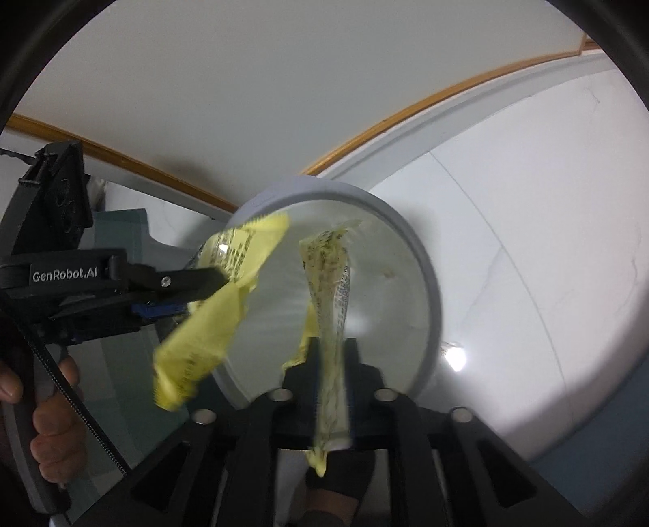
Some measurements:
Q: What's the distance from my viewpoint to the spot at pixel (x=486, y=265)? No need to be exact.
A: about 30cm
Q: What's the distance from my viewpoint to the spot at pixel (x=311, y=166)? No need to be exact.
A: about 25cm
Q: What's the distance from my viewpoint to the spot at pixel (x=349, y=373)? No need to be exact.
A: about 9cm
